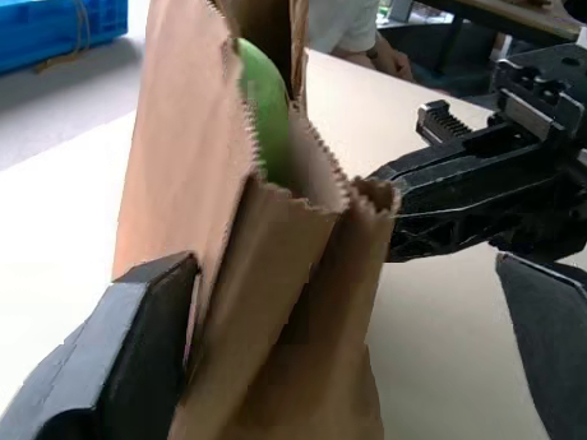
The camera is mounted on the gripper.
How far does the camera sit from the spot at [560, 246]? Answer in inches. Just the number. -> 7
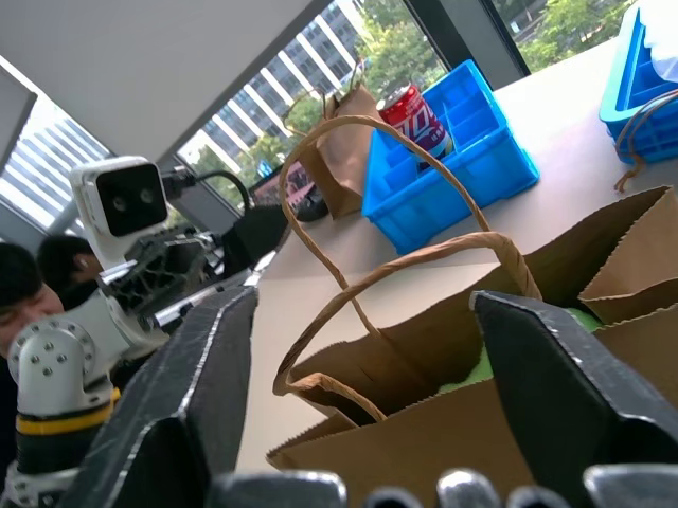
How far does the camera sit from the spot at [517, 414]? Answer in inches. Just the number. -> 3
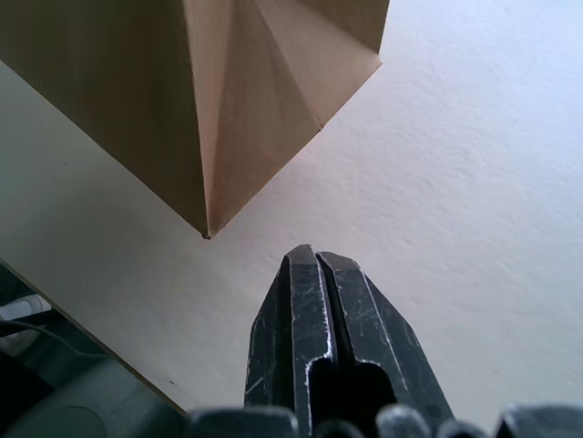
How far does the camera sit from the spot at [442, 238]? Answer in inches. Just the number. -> 6
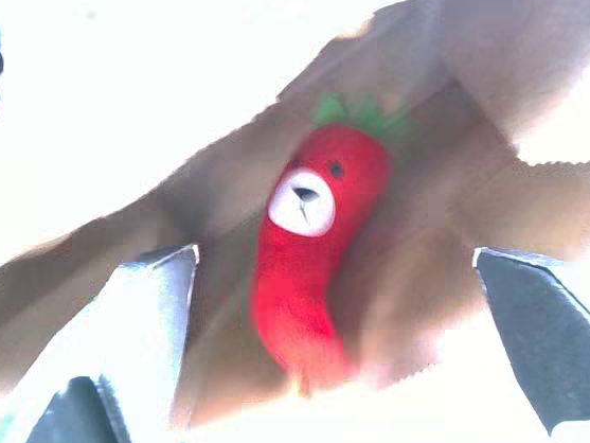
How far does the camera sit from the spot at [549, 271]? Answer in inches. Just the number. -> 3
